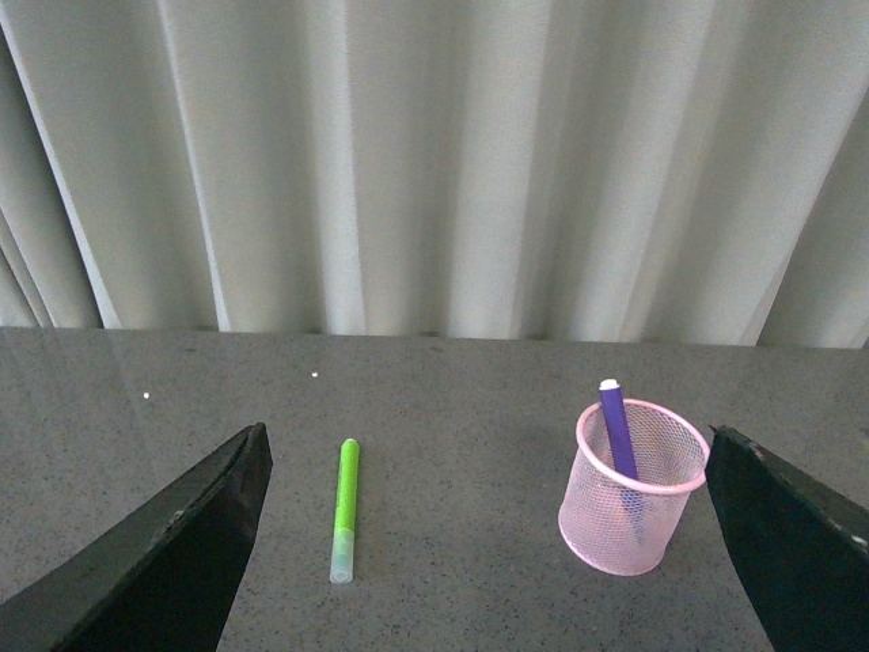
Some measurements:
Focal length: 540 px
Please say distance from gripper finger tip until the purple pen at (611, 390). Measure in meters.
Roughly 0.312 m
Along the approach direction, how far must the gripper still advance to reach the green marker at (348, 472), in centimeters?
Roughly 25.6 cm
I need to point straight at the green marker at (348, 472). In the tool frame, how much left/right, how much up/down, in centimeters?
8.0 cm to the left; 25.6 cm down
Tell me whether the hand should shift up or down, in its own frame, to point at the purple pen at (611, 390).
Down
